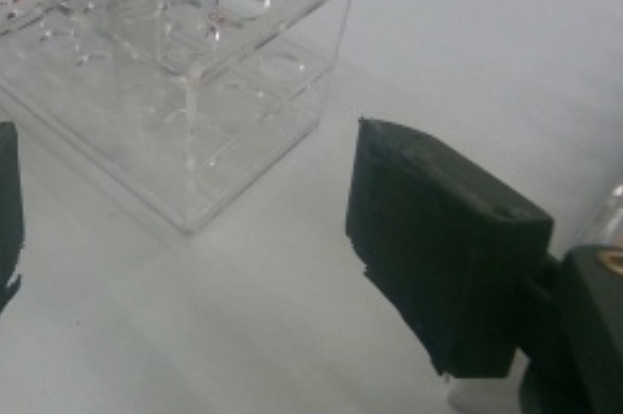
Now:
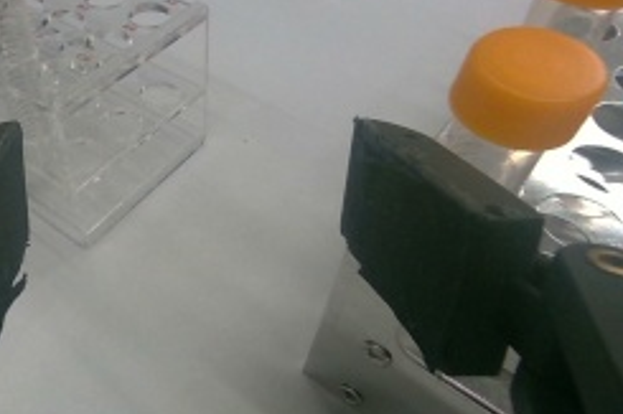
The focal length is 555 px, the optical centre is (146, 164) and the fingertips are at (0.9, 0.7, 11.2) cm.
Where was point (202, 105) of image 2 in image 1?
[325, 82]
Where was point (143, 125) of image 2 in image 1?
[263, 101]
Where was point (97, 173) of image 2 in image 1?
[205, 153]
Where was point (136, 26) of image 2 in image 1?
out of view
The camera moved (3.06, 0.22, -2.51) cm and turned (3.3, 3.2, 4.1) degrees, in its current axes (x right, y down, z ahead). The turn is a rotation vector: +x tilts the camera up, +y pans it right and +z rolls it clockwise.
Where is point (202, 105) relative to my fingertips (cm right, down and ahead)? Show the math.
Match in image 1: (325, 82)
Lens distortion: small
Corrected for the turn = (325, 82) rotated by (-3.3, -3.2, -4.1) degrees = (285, 104)
Parallax in x = 285 - 202 = 83 px
Pixels from centre = 285 - 146 = 139 px
Depth = (focal length * move right - pixels from centre * move ahead) / parallax = (555 * 3.06 - 139 * (-2.51)) / 83 = (1698.3 - (-348.89)) / 83 = 2047.19 / 83 = 24.7 cm
Right of the camera = (x - centre x) * depth / focal length = (202 - 146) * 24.7 / 555 = 2.5 cm
Down from the camera = (y - centre y) * depth / focal length = (105 - 164) * 24.7 / 555 = -2.6 cm
Offset = (right, down, depth) - fingertips = (2.5, -2.6, 24.7) - (0.9, 0.7, 11.2) = (1.6, -3.3, 13.5) cm
Is that point where the fingertips would close? no
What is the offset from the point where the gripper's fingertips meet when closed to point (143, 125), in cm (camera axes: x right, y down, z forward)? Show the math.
Match in image 1: (263, 101)
Lens distortion: small
Corrected for the turn = (263, 101) rotated by (-3.3, -3.2, -4.1) degrees = (227, 127)
Parallax in x = 227 - 143 = 84 px
Pixels from centre = 227 - 146 = 81 px
Depth = (focal length * move right - pixels from centre * move ahead) / parallax = (555 * 3.06 - 81 * (-2.51)) / 84 = (1698.3 - (-203.31)) / 84 = 1901.61 / 84 = 22.6 cm
Right of the camera = (x - centre x) * depth / focal length = (143 - 146) * 22.6 / 555 = -0.1 cm
Down from the camera = (y - centre y) * depth / focal length = (125 - 164) * 22.6 / 555 = -1.6 cm
Offset = (right, down, depth) - fingertips = (-0.1, -1.6, 22.6) - (0.9, 0.7, 11.2) = (-1.0, -2.3, 11.4) cm
Is that point where the fingertips would close? no
